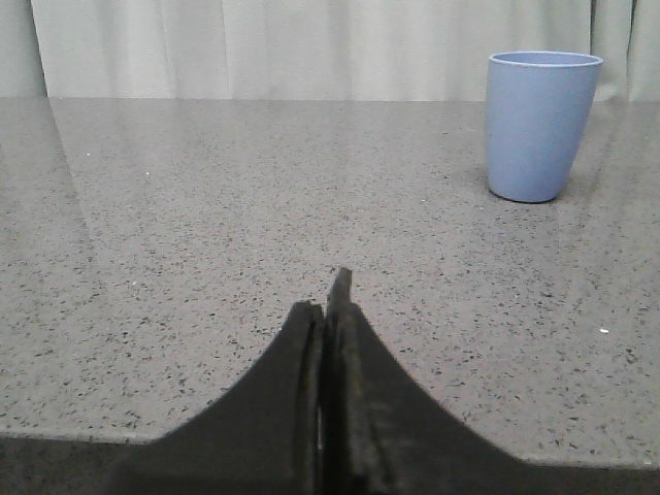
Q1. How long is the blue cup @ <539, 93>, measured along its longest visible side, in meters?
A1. I make the blue cup @ <539, 93> about 0.123 meters.

